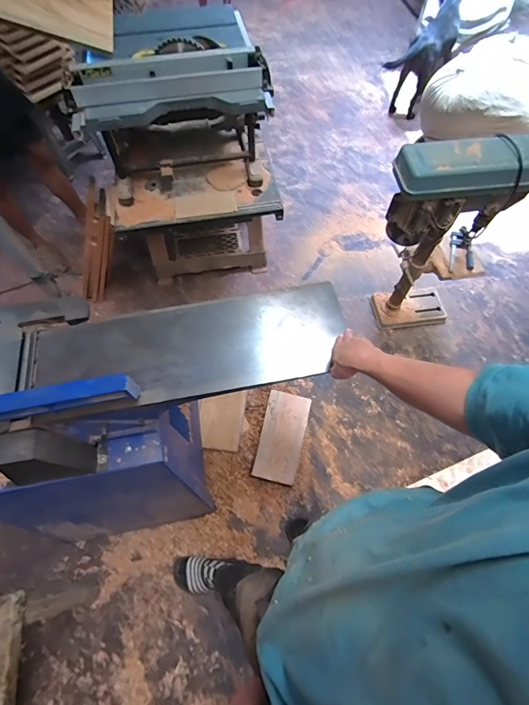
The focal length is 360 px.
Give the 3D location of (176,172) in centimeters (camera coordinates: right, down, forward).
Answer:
(-36.6, -75.1, 150.6)

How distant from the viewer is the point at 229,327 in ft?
2.677

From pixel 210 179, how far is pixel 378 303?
1.006 metres

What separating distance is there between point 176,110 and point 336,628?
1418 mm

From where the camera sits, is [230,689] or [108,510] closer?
[108,510]

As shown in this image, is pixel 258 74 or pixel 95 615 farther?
pixel 95 615

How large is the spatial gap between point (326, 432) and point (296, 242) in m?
1.134

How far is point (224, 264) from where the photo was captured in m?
1.975

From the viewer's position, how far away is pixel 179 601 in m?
1.312

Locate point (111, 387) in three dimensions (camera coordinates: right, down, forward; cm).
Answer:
(-28.5, 6.4, 68.0)

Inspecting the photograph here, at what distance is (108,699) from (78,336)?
124.1cm

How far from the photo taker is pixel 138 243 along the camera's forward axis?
2150 millimetres

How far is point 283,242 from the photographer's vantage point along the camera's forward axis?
2.110 m

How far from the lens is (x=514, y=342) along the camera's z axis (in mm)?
1882

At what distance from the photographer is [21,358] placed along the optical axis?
2.681 feet

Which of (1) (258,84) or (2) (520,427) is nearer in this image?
(2) (520,427)

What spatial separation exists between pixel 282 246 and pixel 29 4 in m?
1.376

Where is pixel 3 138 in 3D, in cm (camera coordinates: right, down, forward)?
(-110.0, -90.1, 152.4)

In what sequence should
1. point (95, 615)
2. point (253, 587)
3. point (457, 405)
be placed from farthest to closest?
point (95, 615) > point (253, 587) > point (457, 405)

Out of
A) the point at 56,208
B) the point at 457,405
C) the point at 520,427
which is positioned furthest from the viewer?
the point at 56,208

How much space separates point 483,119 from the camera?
216.1 centimetres

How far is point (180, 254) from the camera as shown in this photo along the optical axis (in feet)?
6.460

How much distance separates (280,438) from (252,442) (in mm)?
115
